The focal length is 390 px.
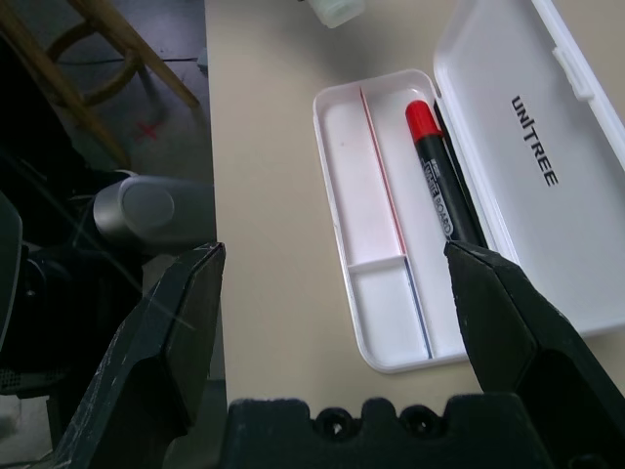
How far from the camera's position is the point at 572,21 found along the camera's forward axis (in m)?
0.283

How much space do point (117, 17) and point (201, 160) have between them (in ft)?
1.507

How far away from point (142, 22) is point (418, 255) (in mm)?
1824

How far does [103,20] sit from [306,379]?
122.1 cm

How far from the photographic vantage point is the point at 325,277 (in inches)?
9.72

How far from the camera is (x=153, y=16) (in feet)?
5.333

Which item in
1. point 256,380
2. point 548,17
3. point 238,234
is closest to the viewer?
point 548,17

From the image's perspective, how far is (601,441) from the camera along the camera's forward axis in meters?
0.064

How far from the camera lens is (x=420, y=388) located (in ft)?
0.705

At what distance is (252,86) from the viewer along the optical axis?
31.3 cm

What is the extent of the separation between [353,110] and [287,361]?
7.25 inches

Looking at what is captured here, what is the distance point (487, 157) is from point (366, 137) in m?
0.084

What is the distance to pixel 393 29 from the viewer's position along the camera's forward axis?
0.309 metres

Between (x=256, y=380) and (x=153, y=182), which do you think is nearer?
(x=256, y=380)

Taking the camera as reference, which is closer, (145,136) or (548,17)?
(548,17)

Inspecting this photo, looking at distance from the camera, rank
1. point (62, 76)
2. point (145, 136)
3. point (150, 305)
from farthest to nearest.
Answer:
1. point (145, 136)
2. point (62, 76)
3. point (150, 305)

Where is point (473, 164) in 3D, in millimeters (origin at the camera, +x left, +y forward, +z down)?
(-105, 241, -43)

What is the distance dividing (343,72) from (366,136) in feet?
0.206

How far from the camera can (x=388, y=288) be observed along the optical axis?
235 millimetres

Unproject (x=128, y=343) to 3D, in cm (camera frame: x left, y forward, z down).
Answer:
(3.5, 7.5, 2.2)

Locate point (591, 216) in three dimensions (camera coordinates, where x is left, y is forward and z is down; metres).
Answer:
(-0.123, 0.164, -0.007)

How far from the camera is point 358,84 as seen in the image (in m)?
0.285

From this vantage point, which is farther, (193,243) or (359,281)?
(193,243)
